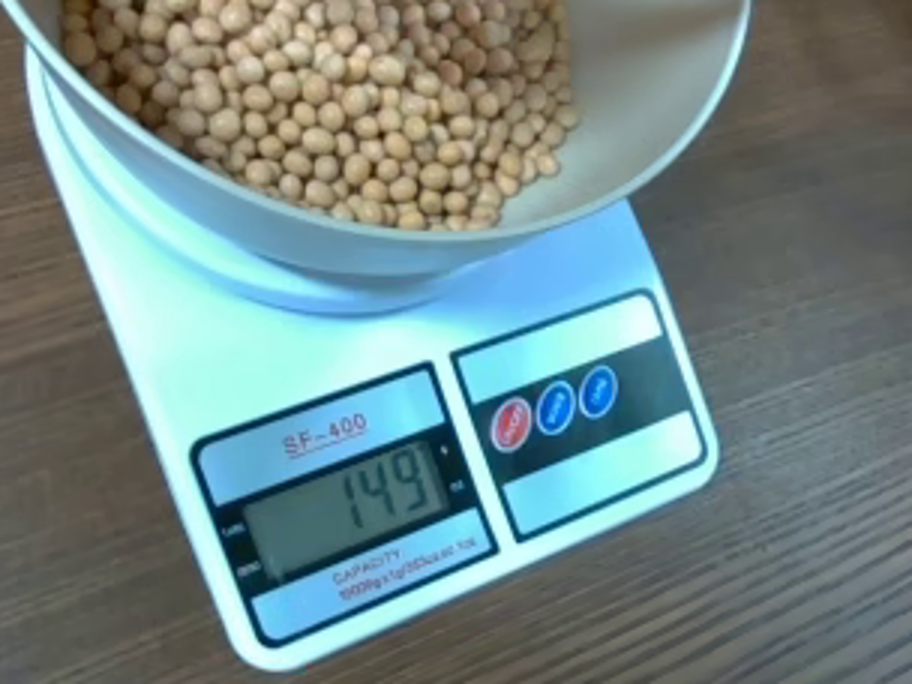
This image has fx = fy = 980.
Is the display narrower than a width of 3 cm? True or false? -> true
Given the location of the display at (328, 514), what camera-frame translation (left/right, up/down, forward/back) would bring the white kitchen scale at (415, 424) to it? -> left 2.2 cm / down 2.3 cm / back 1.0 cm
